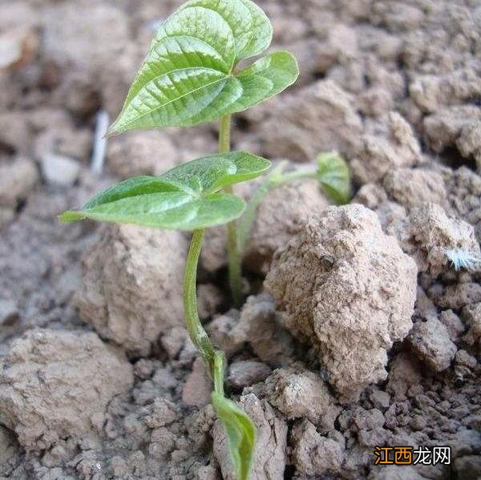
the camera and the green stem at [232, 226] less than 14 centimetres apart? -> No
